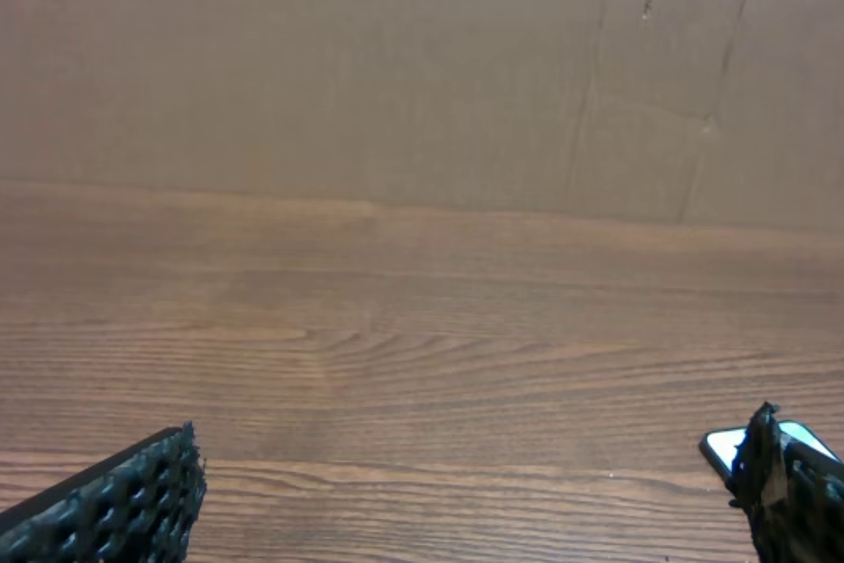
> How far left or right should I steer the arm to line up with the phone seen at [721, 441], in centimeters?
Something like 16.4 centimeters to the right.
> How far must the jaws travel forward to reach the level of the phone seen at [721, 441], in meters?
Around 0.172 meters to go.
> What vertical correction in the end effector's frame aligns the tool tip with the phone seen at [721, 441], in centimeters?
Move 16.3 centimeters down.
